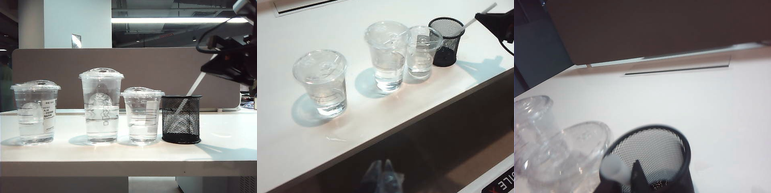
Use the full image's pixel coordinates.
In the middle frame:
Robot, is the small coffee cup seen at [420, 52] under 300 millimetres from your finger tips? (yes/no)

No

